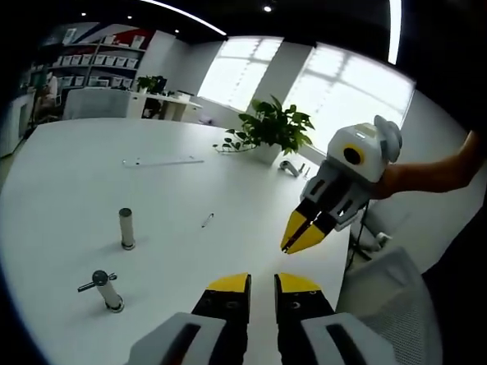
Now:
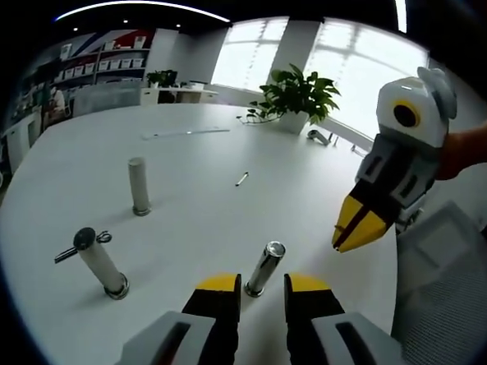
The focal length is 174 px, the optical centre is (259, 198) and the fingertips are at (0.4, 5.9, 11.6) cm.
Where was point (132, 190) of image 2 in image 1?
[121, 229]
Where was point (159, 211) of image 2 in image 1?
[143, 247]
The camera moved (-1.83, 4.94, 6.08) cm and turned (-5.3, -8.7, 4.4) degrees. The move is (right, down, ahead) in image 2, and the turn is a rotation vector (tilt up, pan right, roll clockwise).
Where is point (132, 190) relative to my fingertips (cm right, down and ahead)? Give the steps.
Match in image 1: (121, 229)
Lens distortion: too large to triangulate
Depth by eye: about 15.2 cm
Right of the camera: about -13.8 cm
Down from the camera: about -0.9 cm
Offset = (right, down, depth) - fingertips = (-13.8, -0.9, 15.2) - (0.4, 5.9, 11.6) = (-14.2, -6.8, 3.6) cm
Between the fingers? no
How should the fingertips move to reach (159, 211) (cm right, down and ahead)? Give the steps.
Match in image 1: (143, 247)
Lens distortion: too large to triangulate
Depth by eye: about 18.5 cm
Right of the camera: about -12.1 cm
Down from the camera: about 1.6 cm
Offset = (right, down, depth) - fingertips = (-12.1, 1.6, 18.5) - (0.4, 5.9, 11.6) = (-12.5, -4.3, 6.9) cm
Between the fingers? no
